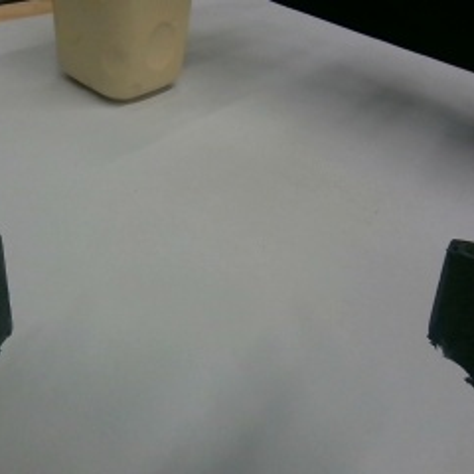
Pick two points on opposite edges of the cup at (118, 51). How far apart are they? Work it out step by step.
True span ≈ 9.7 cm
Endpoints: (58, 51), (184, 51)
Apparent span = 184 - 58 = 126 px
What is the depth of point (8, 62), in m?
0.356
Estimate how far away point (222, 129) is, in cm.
32.3
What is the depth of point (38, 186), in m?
0.246
